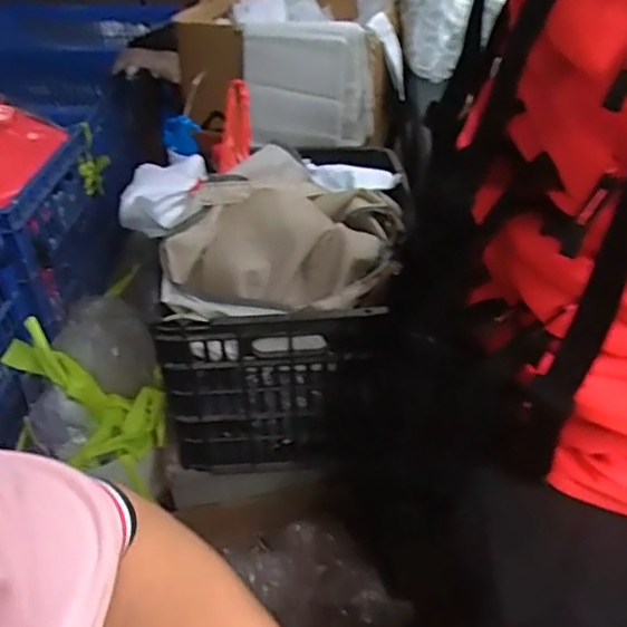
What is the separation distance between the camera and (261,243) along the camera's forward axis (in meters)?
0.775

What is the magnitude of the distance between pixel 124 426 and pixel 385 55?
2.583 feet

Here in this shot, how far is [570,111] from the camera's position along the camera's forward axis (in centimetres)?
36.5

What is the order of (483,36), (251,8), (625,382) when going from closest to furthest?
(625,382) → (483,36) → (251,8)

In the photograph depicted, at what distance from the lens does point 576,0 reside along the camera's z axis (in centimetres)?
32.2

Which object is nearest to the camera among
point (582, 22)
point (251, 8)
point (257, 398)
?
point (582, 22)

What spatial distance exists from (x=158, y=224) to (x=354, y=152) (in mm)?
426

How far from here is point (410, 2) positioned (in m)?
1.199

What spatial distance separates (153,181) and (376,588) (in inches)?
24.52

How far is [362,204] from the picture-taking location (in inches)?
33.08

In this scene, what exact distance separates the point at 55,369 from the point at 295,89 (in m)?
0.659

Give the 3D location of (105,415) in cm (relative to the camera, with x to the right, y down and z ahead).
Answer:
(-34.3, 16.8, 103.1)

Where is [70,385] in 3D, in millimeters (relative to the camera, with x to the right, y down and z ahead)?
(-397, 118, 1023)

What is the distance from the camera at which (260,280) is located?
0.784 meters

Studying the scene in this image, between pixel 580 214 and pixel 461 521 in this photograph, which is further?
pixel 461 521

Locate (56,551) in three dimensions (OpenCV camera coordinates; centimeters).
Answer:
(-11.1, 10.3, 27.0)

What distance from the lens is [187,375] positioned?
776mm

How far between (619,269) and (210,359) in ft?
1.694

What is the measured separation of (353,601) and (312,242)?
47.5 cm

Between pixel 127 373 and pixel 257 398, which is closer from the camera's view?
pixel 257 398

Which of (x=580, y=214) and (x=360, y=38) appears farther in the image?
(x=360, y=38)

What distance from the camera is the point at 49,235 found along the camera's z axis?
1607mm

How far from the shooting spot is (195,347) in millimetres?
744
